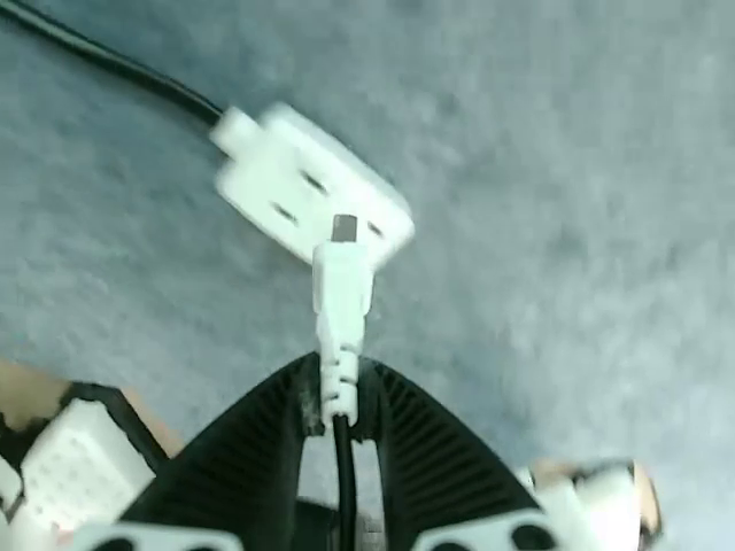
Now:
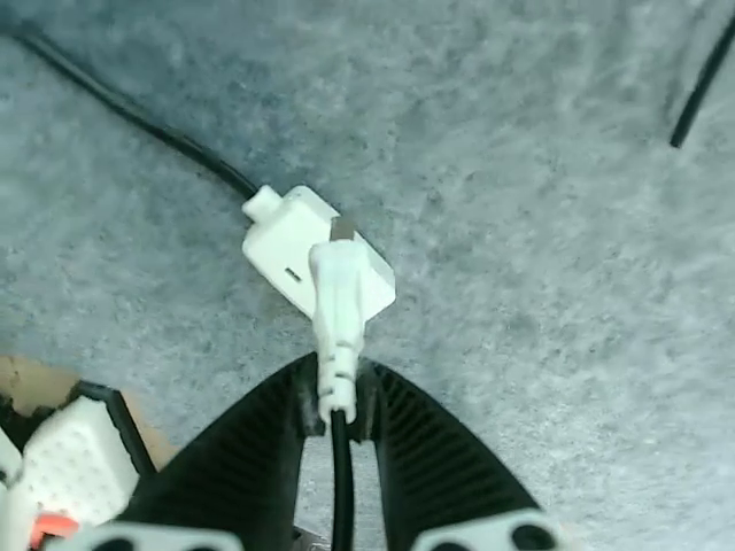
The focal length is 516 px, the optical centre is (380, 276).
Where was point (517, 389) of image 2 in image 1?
[570, 321]
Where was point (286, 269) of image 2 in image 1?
[276, 207]
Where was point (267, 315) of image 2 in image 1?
[264, 271]
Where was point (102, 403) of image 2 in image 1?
[99, 404]
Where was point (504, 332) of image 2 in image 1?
[547, 253]
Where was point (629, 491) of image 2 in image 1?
[711, 422]
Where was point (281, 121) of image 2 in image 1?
[238, 18]
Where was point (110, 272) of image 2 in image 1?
[74, 247]
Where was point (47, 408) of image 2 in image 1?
[41, 418]
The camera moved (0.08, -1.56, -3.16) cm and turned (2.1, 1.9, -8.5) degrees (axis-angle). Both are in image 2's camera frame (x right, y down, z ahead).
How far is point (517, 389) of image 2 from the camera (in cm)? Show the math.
In image 1: (570, 321)
Lens distortion: small
Corrected for the turn = (570, 321) rotated by (-2.1, -1.9, 8.5) degrees = (542, 366)
Disparity in x = 542 - 517 = 25 px
Pixels from centre = 542 - 380 = 162 px
Depth = (focal length * move right - pixels from centre * move ahead) / disparity = (516 * 0.08 - 162 * (-3.16)) / 25 = (41.28 - (-511.92)) / 25 = 553.2 / 25 = 22.1 cm
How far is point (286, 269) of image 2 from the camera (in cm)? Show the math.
In image 1: (276, 207)
Lens distortion: small
Corrected for the turn = (276, 207) rotated by (-2.1, -1.9, 8.5) degrees = (269, 210)
Disparity in y = 210 - 269 = -59 px
Pixels from centre = 210 - 276 = -66 px
Depth = (focal length * move down - pixels from centre * move ahead) / disparity = (516 * (-1.56) - (-66) * (-3.16)) / (-59) = (-804.96 - 208.56) / (-59) = -1013.52 / (-59) = 17.2 cm
